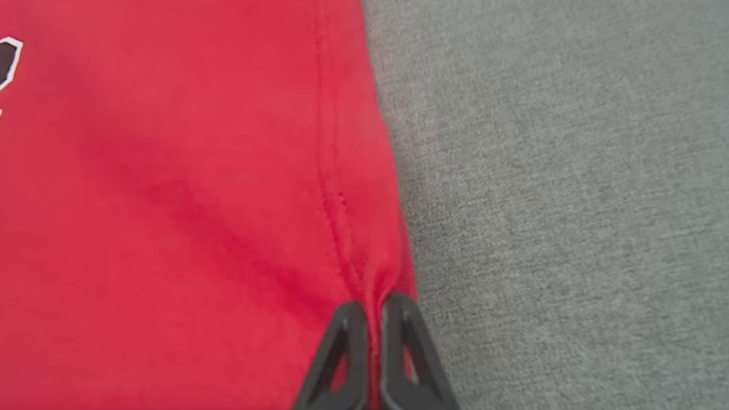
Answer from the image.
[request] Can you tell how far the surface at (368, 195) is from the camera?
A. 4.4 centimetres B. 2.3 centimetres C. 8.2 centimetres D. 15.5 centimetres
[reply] D. 15.5 centimetres
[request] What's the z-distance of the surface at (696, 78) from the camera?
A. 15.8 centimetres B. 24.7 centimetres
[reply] A. 15.8 centimetres
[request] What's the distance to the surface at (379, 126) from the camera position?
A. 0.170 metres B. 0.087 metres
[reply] A. 0.170 metres
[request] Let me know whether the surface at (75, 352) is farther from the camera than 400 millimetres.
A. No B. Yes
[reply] A. No
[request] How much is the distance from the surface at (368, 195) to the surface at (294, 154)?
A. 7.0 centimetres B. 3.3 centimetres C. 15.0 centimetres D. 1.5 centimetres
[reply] B. 3.3 centimetres
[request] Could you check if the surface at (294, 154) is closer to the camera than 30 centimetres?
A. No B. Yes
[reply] B. Yes
